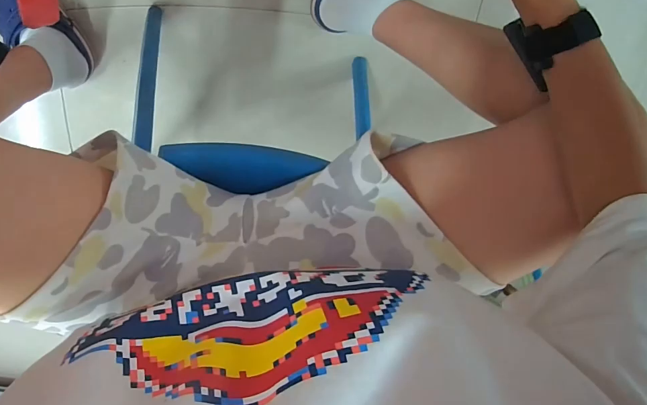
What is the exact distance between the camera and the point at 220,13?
0.635m

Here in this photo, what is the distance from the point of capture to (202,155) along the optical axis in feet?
1.453

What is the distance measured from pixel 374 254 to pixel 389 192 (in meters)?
0.060

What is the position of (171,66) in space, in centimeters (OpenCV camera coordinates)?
(-25.5, -24.4, 66.2)

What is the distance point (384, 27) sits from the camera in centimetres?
54.8

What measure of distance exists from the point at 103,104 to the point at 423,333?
0.704 m

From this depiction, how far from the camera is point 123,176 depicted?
1.140ft

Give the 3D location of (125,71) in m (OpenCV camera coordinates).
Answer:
(-0.339, -0.242, 0.646)

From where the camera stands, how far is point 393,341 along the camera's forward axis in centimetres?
21.6

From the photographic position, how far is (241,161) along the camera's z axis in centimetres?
45.4

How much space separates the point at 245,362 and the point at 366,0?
60.3cm

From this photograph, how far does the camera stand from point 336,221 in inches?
15.48

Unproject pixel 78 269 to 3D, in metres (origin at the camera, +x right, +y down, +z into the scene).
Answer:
(-0.199, 0.055, 0.292)

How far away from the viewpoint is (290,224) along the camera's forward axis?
393mm

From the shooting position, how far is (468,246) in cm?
38.1
